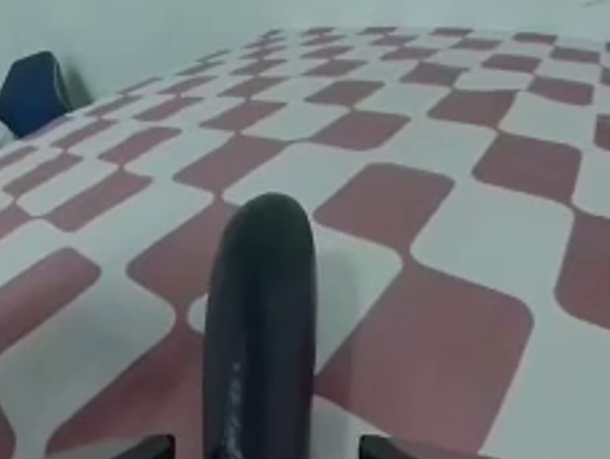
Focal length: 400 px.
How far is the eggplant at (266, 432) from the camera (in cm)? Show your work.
Real span: about 2.9 cm
Opposite edges: (203, 432), (309, 432)
Span in pixels = 309 - 203 = 106 px
Distance = focal length * real span / span in pixels = 400 * 2.9 / 106 = 10.9 cm
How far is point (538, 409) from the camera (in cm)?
12.0
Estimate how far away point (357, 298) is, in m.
0.18
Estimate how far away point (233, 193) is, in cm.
28.2
